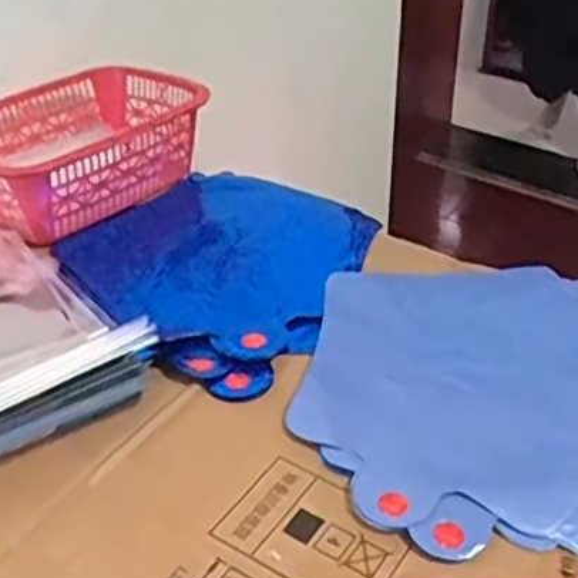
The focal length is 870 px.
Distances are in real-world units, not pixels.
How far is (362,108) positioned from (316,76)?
92mm

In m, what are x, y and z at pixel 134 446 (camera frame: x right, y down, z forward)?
(-0.087, 0.089, 0.489)

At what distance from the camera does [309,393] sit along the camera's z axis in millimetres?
523

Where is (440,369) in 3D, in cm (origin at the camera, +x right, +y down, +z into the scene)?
(9.4, 5.0, 53.7)

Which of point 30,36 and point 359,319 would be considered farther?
point 30,36

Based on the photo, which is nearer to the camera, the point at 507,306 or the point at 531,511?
the point at 531,511

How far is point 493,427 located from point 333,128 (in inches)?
40.17

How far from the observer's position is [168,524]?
44.5 cm

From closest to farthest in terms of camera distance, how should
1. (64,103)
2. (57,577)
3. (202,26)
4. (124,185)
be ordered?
(57,577) < (124,185) < (64,103) < (202,26)

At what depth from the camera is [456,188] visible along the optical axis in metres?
2.594

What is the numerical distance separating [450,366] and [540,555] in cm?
13.8

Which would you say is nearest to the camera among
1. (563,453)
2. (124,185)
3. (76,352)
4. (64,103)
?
(563,453)

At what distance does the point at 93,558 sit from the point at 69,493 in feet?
0.148

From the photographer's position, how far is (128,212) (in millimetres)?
711

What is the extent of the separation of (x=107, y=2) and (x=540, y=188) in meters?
1.383

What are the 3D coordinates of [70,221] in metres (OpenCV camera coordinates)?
(-0.172, -0.053, 0.685)

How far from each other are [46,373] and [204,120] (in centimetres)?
103.9

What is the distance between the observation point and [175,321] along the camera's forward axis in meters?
0.582

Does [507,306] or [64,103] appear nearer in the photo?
[507,306]

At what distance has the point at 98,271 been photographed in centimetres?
63.8

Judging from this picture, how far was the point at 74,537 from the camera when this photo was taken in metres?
0.435

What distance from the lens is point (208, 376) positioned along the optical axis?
0.532m

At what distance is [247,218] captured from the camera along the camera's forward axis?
697mm
